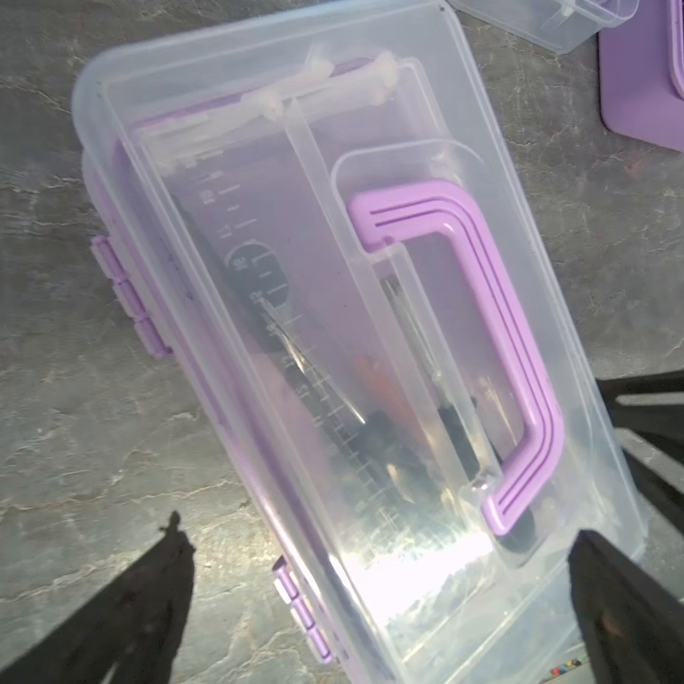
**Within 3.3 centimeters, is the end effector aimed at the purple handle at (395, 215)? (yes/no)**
No.

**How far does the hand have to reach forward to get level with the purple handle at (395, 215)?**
Around 6.9 centimeters forward.

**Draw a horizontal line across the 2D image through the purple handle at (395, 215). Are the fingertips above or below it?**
In the 2D image, the fingertips are below the purple handle at (395, 215).

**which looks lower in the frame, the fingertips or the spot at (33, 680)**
The spot at (33, 680) is lower in the frame.

